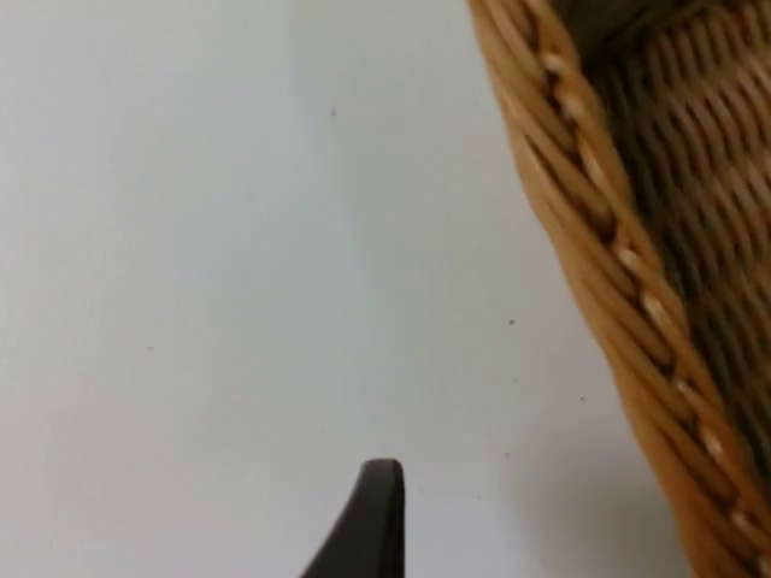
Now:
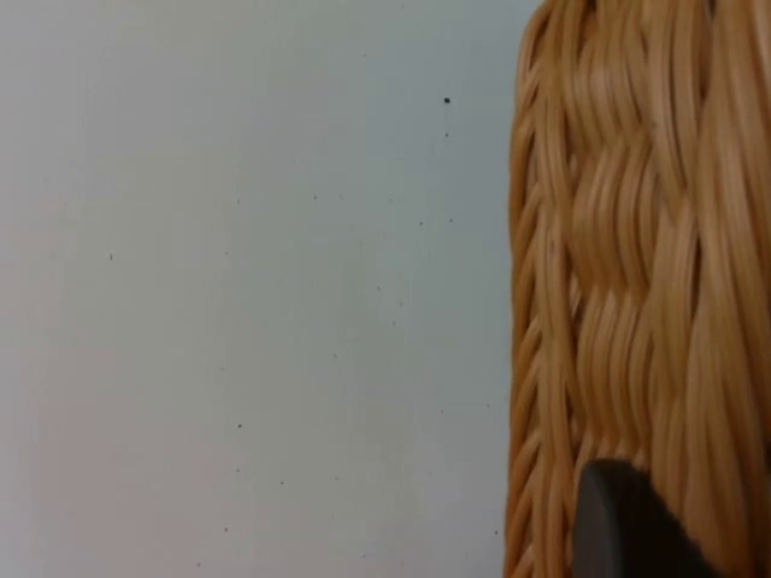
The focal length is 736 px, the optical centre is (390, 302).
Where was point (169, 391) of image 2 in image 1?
[402, 273]
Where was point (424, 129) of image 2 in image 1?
out of view
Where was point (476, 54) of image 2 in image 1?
out of view
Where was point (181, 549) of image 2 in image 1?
[435, 466]
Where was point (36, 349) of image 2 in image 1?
[245, 228]
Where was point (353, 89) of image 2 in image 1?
out of view
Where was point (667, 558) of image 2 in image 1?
on the gripper
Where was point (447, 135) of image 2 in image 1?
out of view
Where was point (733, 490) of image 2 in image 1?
on the gripper
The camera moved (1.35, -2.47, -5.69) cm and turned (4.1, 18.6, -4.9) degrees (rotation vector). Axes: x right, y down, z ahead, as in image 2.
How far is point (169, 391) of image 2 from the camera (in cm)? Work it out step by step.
Match in image 1: (402, 273)
Lens distortion: small
With the camera's turn undone = (402, 273) rotated by (-4.1, -18.6, 4.9) degrees = (156, 317)
Disparity in y = 317 − 391 = -74 px
Pixels from centre = 317 − 302 = 15 px
Depth = (focal length × move down − pixels from centre × move ahead) / disparity = (736 × (-2.47) − 15 × (-5.69)) / (-74) = (-1817.92 − (-85.35)) / (-74) = -1732.57 / (-74) = 23.4 cm
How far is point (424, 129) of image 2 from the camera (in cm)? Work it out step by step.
Match in image 1: out of view, so can't triangulate
Estimated depth ≈ 29.0 cm
